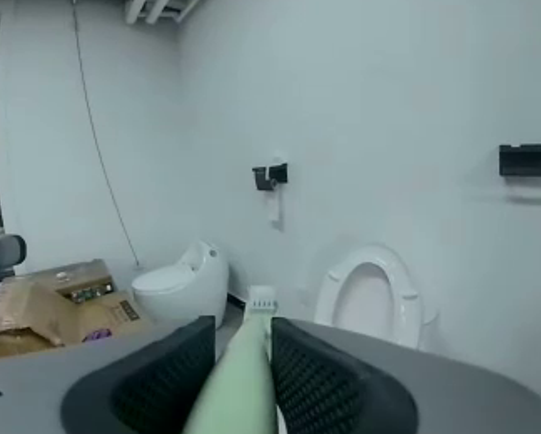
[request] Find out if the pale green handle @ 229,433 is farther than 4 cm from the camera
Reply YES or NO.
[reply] YES
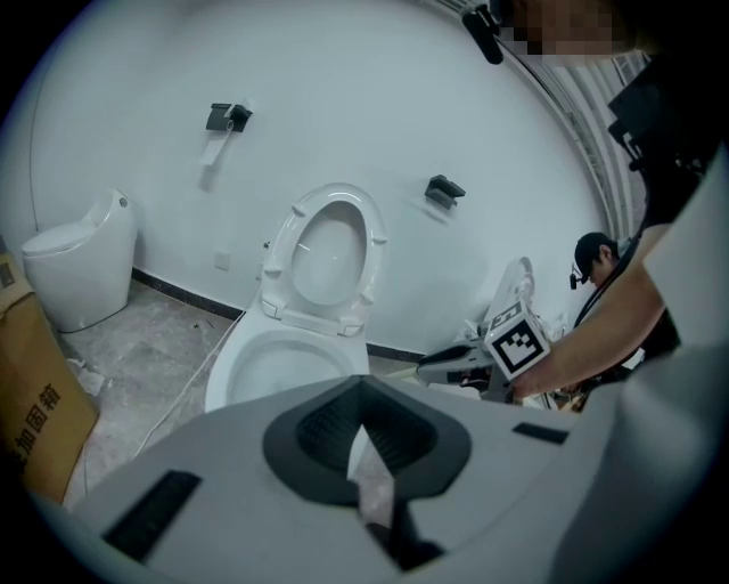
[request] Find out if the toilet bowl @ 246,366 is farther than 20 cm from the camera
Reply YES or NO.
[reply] YES
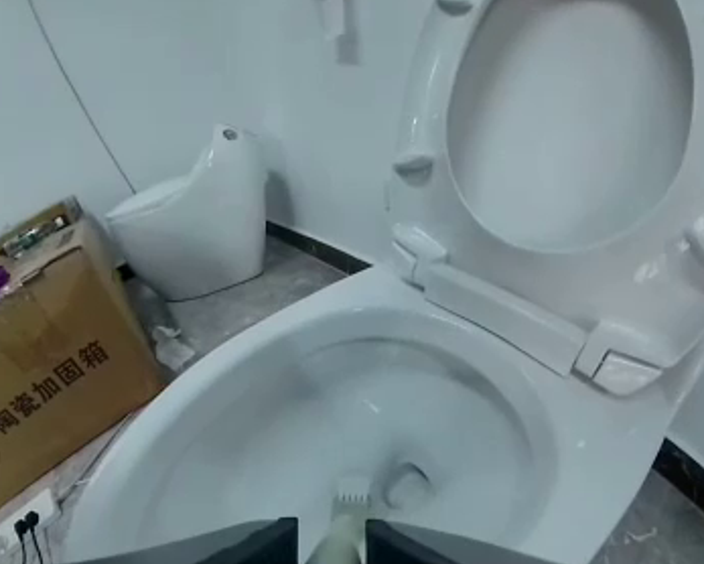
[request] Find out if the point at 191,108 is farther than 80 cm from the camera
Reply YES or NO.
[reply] YES
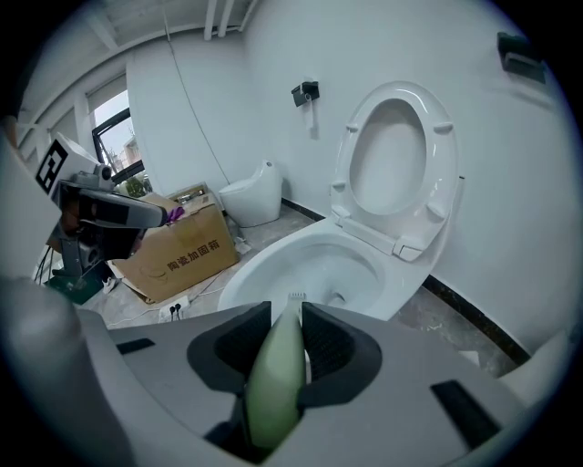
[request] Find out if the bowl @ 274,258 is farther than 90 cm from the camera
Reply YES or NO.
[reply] NO
